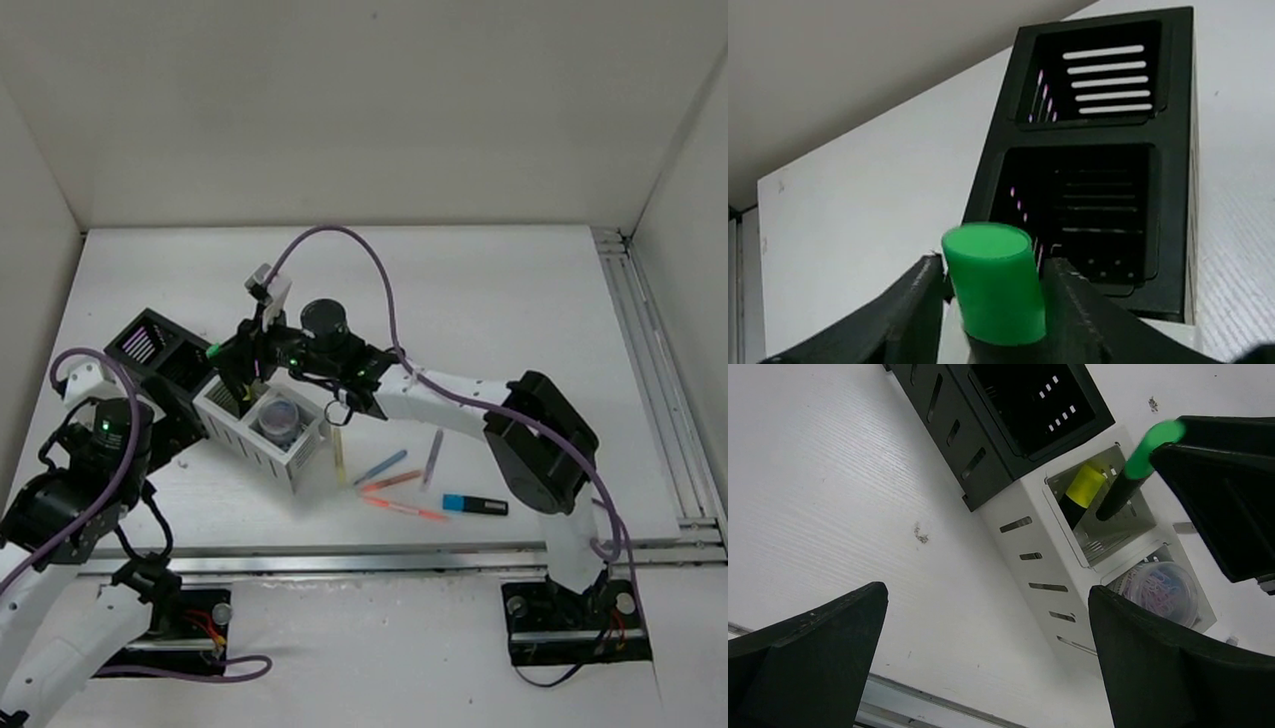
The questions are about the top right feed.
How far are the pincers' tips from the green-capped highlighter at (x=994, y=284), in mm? 15 mm
